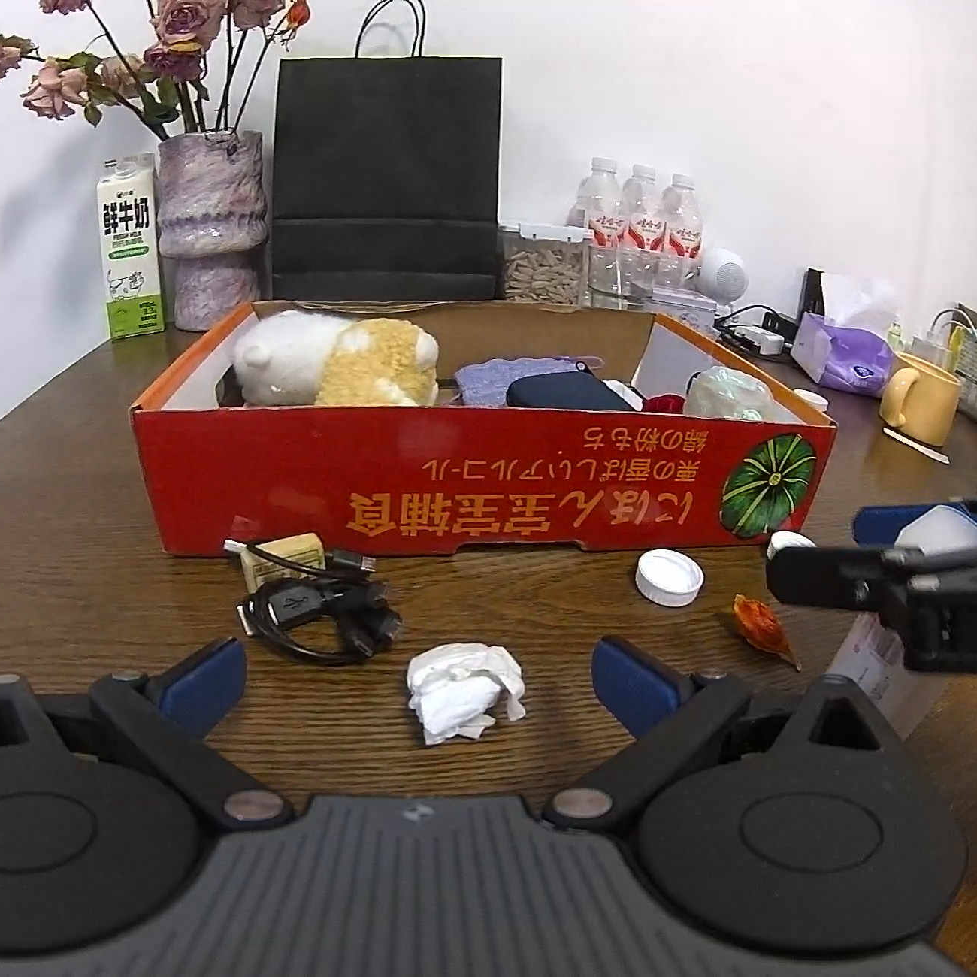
Q: Which direction, left or right from the camera's perspective, does the plush toy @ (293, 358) travel if someone pushes it directly away from the white tissue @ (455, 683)?
A: Left
Q: With a depth crop keeping only points farther than some threshold, which of the plush toy or the white tissue could be kept while the other is removed?
A: The plush toy
Q: Is `depth(the white tissue) - depth(the plush toy)` negative or positive?
A: Negative
Q: If you stood in front of the camera facing into its lens, which hand would be on the side of the plush toy: left or right?
A: Right
Q: If I push the orange wrapper from its left side, will it move away from the centre or toward the centre of the photo?
A: Away from the centre
Q: If a hand at the photo's centre reaches for the orange wrapper, does it go left or right?
A: Right
